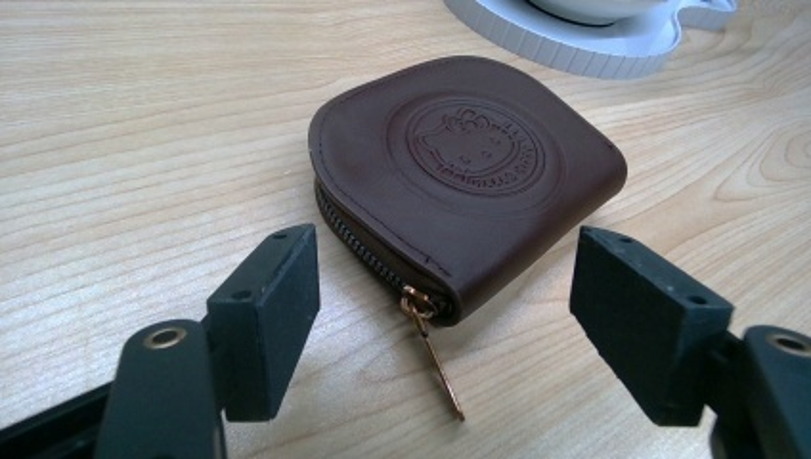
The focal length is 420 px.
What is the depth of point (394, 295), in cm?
13.5
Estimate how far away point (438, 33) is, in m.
0.243
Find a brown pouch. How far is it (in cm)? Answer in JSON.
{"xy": [465, 167], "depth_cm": 13.6}
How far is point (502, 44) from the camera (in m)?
0.247
